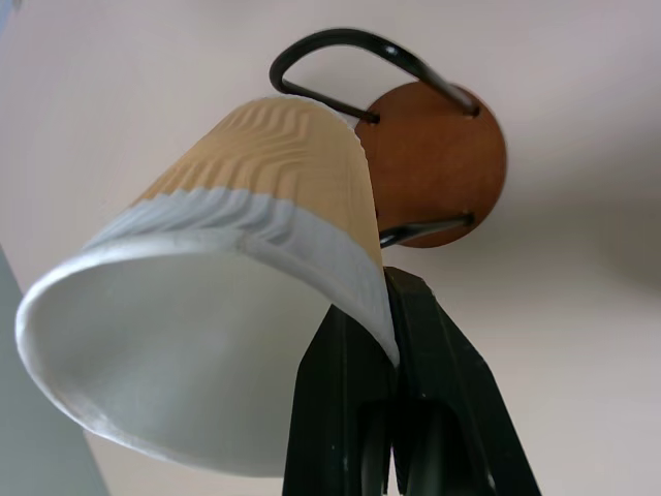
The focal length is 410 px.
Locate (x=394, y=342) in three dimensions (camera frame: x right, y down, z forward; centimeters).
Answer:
(1.0, 1.5, 6.5)

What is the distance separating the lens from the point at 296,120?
0.379 ft

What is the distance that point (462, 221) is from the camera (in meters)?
0.251

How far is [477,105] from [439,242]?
0.086 metres

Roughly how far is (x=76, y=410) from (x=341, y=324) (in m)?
0.053

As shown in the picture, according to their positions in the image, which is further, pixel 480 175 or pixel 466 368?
pixel 480 175

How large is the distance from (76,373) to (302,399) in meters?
0.046

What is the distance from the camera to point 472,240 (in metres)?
0.255

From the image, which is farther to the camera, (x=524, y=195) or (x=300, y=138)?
(x=524, y=195)

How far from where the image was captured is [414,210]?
26.3 cm

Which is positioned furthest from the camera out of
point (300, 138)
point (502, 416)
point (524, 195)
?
point (524, 195)

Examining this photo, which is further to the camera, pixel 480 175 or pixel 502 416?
pixel 480 175

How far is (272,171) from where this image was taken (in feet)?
0.250

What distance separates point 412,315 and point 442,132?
0.674 feet

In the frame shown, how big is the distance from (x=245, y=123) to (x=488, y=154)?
171 mm

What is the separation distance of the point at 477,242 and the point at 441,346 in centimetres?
20.6

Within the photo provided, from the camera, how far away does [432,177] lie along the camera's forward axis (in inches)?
10.03

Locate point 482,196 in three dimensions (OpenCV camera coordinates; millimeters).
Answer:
(91, -32, 243)

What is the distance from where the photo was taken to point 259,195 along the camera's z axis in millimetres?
66

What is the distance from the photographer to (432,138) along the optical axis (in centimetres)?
25.1

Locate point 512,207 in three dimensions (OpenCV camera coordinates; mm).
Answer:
(108, -26, 242)

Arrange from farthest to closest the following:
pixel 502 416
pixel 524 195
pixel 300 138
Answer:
pixel 524 195
pixel 300 138
pixel 502 416

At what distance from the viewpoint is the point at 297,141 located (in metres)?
0.103
